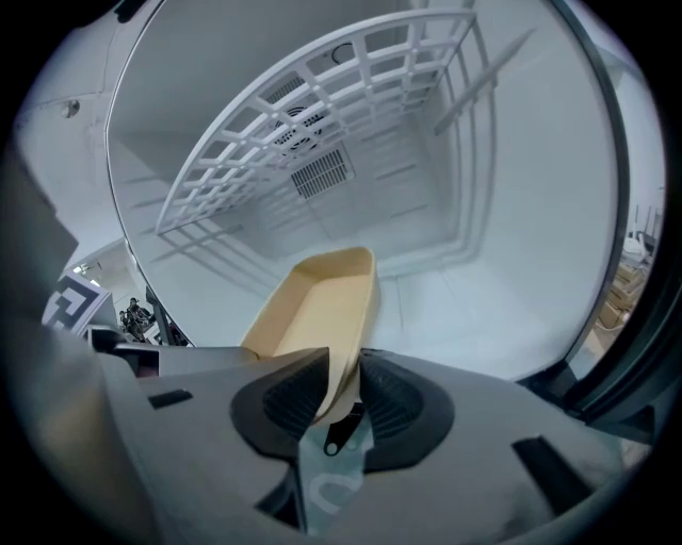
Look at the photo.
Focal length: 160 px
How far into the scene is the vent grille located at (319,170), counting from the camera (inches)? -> 8.8 inches
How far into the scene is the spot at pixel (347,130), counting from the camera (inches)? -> 7.1 inches
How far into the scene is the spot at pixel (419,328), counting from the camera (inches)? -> 5.8 inches
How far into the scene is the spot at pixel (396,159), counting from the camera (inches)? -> 7.5 inches
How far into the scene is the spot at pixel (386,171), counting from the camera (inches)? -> 8.0 inches
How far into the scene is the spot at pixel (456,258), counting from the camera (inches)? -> 7.6 inches
